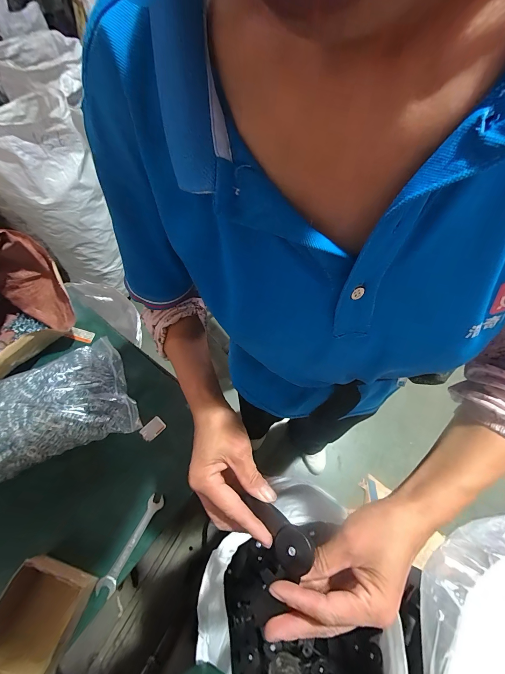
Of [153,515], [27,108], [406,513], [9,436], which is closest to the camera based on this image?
[406,513]

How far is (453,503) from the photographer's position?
0.255 metres

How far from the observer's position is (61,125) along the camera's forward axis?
876mm

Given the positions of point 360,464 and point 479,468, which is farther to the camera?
point 360,464

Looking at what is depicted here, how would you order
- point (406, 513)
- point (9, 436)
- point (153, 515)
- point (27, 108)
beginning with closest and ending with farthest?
point (406, 513), point (9, 436), point (153, 515), point (27, 108)

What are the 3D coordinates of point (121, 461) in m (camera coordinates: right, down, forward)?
(-0.221, 0.208, 0.463)

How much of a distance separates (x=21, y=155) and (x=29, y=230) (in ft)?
2.292

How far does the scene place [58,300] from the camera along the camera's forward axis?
542mm

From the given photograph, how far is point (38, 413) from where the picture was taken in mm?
407

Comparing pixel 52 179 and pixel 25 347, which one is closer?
pixel 25 347

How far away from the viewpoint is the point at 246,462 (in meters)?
0.270

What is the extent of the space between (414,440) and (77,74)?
2.088 meters

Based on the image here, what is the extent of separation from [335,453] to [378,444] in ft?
0.716

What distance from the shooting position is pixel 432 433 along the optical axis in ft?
4.270

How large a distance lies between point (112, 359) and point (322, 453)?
3.372ft

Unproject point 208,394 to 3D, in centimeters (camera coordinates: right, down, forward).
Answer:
(-4.7, 6.1, 29.6)

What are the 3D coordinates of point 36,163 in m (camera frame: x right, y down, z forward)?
(-0.754, -0.608, 0.965)

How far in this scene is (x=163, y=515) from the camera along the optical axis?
0.444m

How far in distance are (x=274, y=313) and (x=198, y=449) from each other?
151mm

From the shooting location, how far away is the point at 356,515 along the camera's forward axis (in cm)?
25.6

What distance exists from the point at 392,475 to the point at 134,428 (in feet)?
3.992

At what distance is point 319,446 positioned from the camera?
1.187 m

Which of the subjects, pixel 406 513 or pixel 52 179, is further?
pixel 52 179
